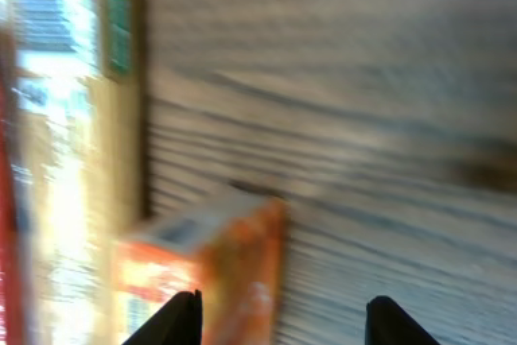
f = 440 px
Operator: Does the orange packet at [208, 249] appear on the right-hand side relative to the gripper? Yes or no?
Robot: no
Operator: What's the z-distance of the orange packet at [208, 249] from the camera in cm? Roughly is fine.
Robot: 11
